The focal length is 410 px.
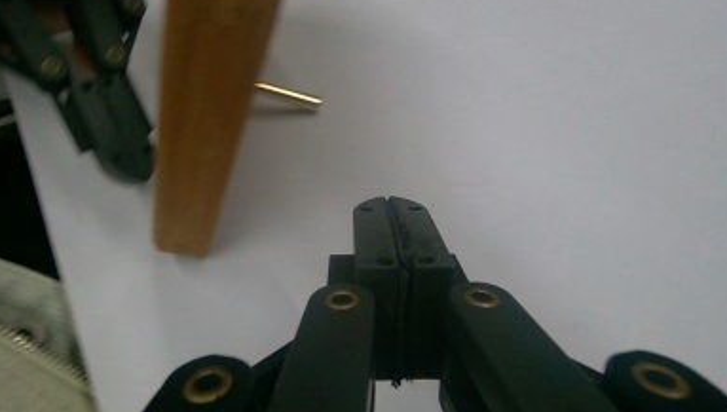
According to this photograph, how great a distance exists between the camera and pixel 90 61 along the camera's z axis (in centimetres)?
15.2

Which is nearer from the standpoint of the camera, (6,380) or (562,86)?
(6,380)

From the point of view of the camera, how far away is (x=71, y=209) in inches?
6.99

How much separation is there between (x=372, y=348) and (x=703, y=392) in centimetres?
4.2

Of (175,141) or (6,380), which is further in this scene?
(6,380)

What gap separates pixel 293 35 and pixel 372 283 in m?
0.205

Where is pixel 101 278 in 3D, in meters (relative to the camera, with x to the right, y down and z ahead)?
(-0.104, 0.029, 0.161)

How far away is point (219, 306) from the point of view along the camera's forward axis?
0.155m

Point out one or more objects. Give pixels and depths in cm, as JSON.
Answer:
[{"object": "thin brass pin", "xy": [287, 93], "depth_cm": 20.9}]

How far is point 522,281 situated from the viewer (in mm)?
162

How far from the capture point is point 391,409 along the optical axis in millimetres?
141

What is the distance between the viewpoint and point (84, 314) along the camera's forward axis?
0.501ft

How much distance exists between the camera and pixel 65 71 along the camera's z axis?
0.466ft

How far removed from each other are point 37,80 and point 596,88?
0.250m

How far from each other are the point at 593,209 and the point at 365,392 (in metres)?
0.163

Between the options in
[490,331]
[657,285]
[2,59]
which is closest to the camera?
[490,331]

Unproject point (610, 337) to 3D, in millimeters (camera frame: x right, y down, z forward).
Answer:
(90, 48, 153)

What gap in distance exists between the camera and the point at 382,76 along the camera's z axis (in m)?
0.221
